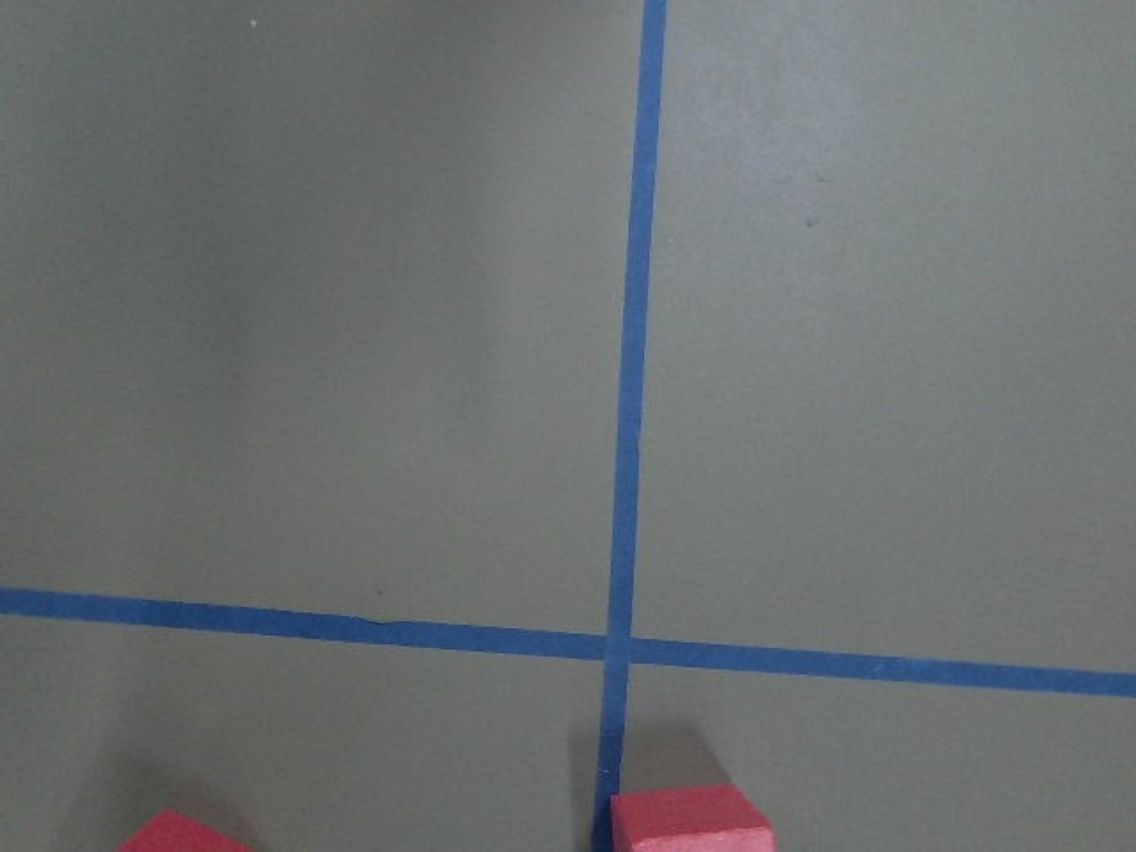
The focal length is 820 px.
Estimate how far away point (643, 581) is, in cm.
33.6
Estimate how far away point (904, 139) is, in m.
0.367
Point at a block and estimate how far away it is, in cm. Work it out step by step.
Position in the image: (716, 817)
Edge pixels: (613, 818), (764, 818)
Size in the image = 764 - 613 = 151 px
True size ≈ 5.5 cm
Distance = focal length × true size / size in the image = 820 × 5.5 / 151 = 29.9 cm
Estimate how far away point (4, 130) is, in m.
0.333
